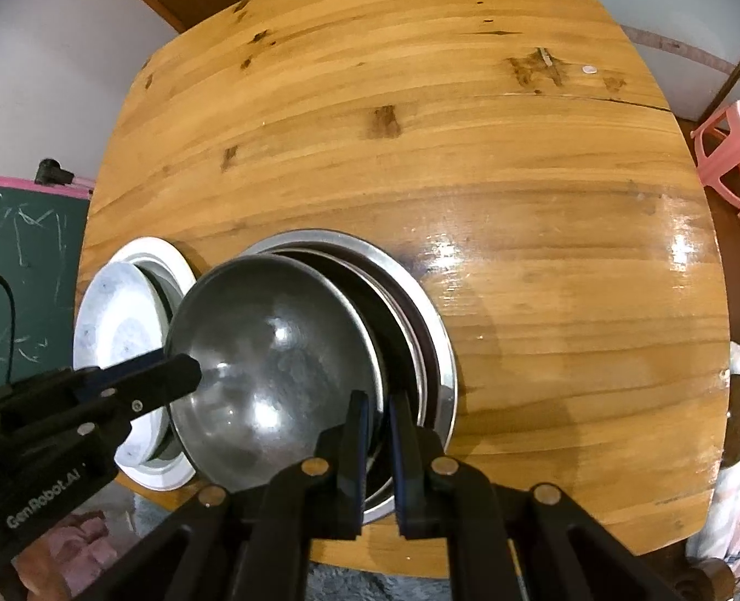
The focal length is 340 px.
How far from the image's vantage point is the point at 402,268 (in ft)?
0.461

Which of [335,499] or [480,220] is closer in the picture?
[335,499]

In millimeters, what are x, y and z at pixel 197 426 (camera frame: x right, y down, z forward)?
(-86, 62, 143)

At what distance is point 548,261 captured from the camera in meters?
0.172

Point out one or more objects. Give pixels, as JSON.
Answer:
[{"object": "green chalkboard", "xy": [13, 253]}]

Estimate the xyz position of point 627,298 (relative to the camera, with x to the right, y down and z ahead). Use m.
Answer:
(0.151, -0.003, 0.155)

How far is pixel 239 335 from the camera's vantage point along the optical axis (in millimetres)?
150

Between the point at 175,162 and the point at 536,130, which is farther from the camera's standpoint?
the point at 175,162

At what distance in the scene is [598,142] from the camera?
0.169 meters

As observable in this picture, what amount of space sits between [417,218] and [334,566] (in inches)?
9.66

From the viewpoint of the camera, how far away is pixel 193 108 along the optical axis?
0.948 feet

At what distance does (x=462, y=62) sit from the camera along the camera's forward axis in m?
0.205

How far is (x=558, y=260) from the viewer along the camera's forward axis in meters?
0.171

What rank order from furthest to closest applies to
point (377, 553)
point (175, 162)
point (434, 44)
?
point (175, 162) → point (434, 44) → point (377, 553)

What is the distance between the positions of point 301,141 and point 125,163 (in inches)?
11.08

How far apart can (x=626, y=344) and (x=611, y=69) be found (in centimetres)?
21.9

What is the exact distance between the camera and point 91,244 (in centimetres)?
32.0

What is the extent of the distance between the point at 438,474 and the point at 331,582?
196 millimetres
